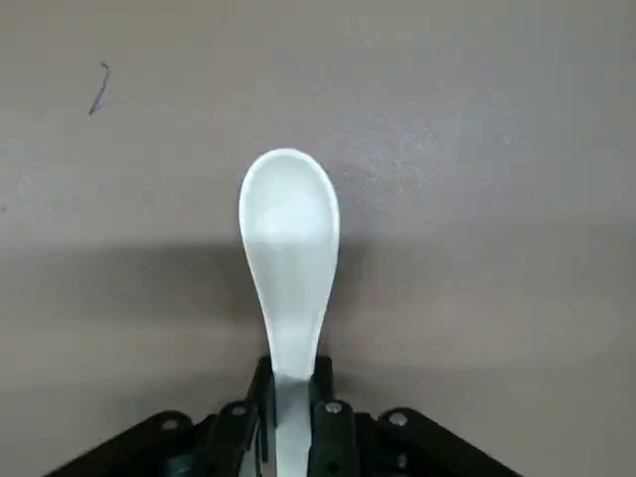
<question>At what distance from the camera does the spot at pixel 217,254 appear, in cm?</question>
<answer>15.0 cm.</answer>
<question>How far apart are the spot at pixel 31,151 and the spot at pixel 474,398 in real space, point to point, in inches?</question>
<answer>7.9 in.</answer>
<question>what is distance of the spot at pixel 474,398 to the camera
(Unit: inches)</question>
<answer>6.1 in.</answer>
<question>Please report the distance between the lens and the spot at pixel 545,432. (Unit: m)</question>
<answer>0.155 m.</answer>
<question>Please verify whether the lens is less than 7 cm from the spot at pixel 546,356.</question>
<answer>No.</answer>
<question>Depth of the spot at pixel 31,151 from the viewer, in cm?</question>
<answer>14.8 cm.</answer>
